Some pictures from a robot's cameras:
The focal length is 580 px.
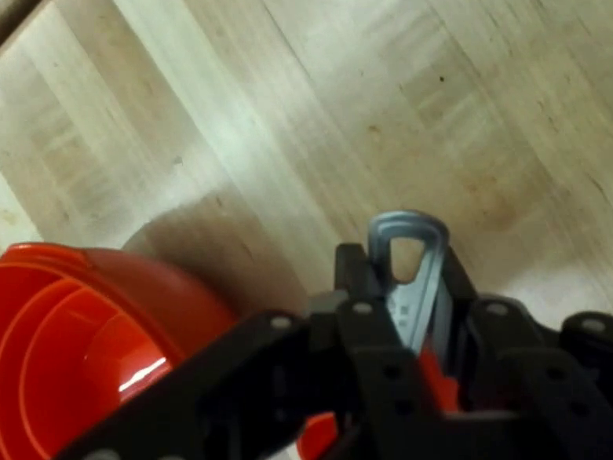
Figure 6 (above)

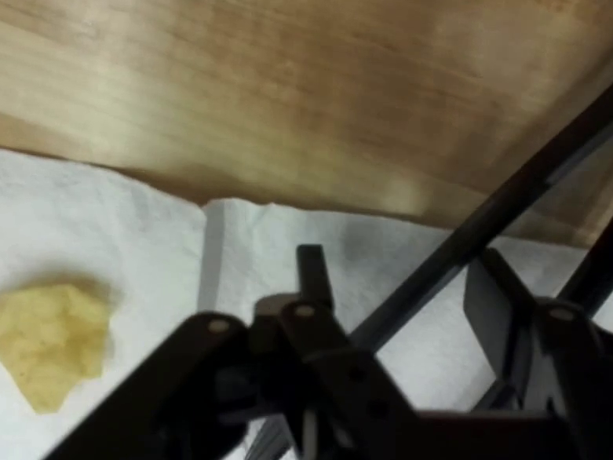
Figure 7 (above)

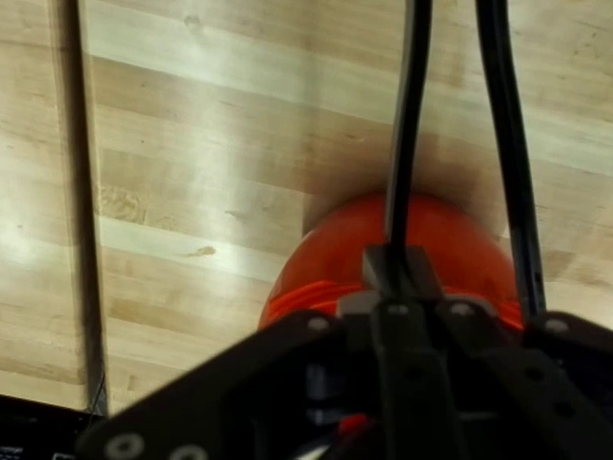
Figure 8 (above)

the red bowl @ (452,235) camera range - 256 mm.
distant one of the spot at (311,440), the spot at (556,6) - The spot at (556,6).
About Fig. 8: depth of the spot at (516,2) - 220 mm.
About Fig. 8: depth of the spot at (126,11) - 237 mm.
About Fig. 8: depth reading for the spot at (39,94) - 272 mm.
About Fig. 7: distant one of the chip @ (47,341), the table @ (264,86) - The chip.
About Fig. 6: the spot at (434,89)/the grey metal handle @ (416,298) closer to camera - The grey metal handle @ (416,298).
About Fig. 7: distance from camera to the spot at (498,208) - 164 mm.
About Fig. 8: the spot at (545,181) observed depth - 280 mm.
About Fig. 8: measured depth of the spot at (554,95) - 246 mm.
